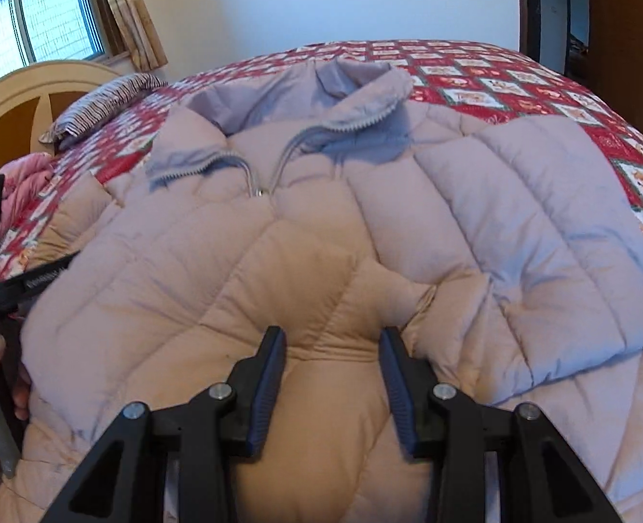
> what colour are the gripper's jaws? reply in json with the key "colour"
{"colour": "black"}
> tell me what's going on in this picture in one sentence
a pale puffy jacket is spread out on a bed with a red patterned cover, with black gripper jaws reaching over it from the bottom of the view.
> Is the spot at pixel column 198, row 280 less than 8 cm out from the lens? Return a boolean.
false
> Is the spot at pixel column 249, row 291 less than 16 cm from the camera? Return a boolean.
true
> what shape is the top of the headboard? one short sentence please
the top of the headboard is curved like an arch.
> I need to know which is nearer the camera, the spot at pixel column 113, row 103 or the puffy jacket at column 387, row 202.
I'd say the puffy jacket at column 387, row 202.
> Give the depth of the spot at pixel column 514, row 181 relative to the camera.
About 12.5 cm from the camera.
